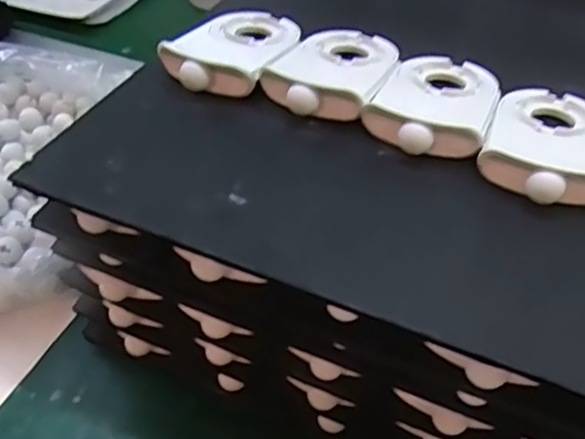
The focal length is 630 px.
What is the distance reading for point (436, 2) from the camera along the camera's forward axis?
406mm

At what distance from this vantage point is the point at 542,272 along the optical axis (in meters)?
0.24

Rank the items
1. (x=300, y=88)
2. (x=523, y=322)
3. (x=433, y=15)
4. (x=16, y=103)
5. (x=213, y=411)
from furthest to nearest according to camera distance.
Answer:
(x=16, y=103), (x=433, y=15), (x=213, y=411), (x=300, y=88), (x=523, y=322)

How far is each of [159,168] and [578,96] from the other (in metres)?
0.22

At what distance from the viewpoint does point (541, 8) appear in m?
0.40

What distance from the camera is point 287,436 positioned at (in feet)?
1.10

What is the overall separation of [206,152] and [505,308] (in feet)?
0.49

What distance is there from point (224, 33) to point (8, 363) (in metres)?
0.23

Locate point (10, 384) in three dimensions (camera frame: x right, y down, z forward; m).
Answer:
(-0.162, 0.095, 0.363)

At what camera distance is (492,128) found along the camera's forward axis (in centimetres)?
29.9

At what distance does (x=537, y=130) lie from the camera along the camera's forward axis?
0.992 feet

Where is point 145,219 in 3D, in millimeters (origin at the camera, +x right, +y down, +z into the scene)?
(-61, 0, 264)

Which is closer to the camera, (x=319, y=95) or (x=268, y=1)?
(x=319, y=95)

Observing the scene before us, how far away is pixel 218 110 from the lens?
32.2 cm

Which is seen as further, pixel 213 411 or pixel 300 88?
pixel 213 411

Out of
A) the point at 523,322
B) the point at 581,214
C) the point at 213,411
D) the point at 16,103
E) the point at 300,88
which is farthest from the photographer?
the point at 16,103

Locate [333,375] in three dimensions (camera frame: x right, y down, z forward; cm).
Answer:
(1.9, 7.4, 29.6)

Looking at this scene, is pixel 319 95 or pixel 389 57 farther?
pixel 389 57

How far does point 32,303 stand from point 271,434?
174 millimetres

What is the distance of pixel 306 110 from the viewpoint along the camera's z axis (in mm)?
313

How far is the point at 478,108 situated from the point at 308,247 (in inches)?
4.89

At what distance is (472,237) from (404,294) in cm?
4.1

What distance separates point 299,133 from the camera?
0.31 meters
